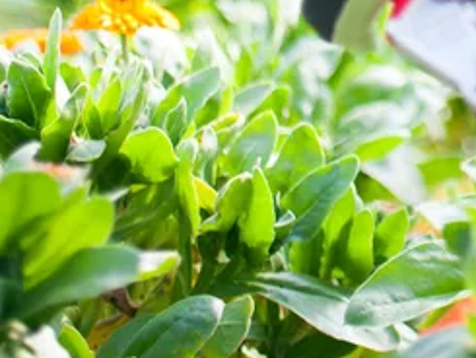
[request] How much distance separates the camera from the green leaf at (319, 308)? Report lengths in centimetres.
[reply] 71.9 cm or so.
